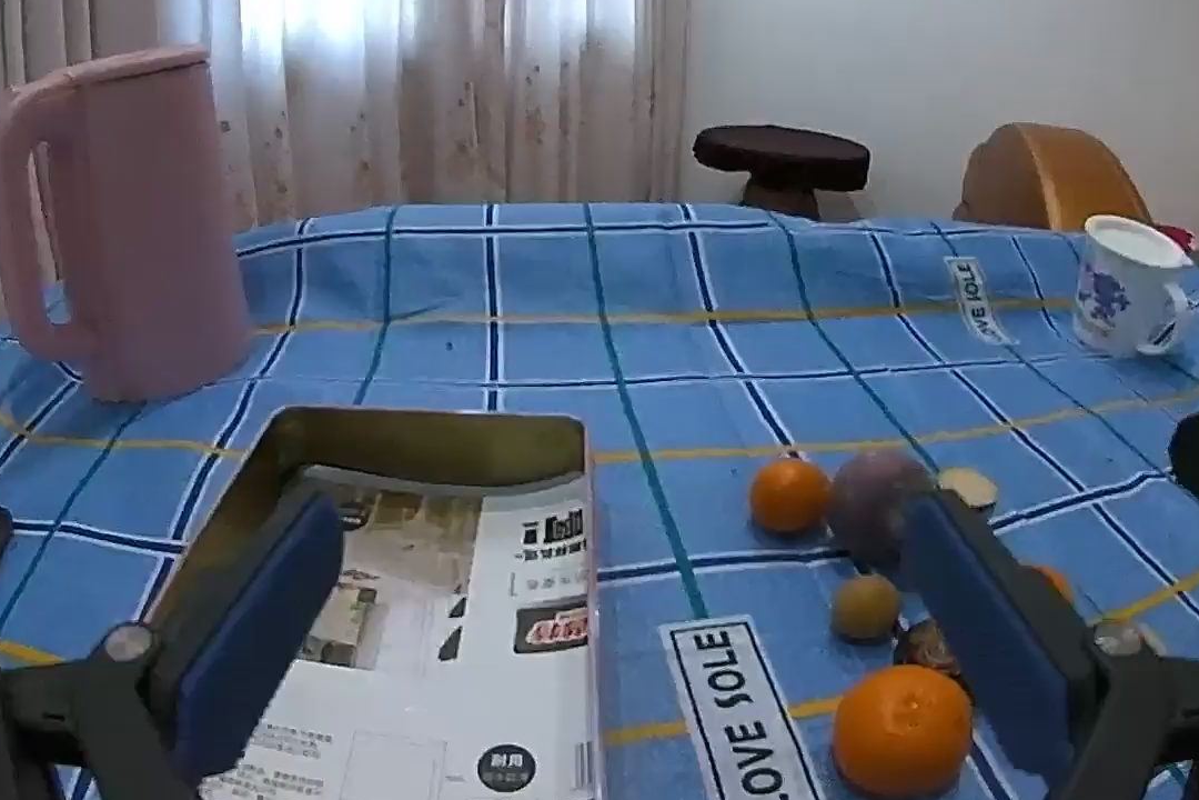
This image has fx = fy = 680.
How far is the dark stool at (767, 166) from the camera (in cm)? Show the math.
True span ≈ 57.6 cm
Edge pixels: (694, 154), (865, 183)
Span in pixels = √((865 - 694)² + (183 - 154)²) = 173 px
Depth = focal length · true span / span in pixels = 680 · 57.6 / 173 = 226.4 cm
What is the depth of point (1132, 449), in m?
0.334
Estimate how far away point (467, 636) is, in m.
0.230
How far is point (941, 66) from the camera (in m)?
2.238
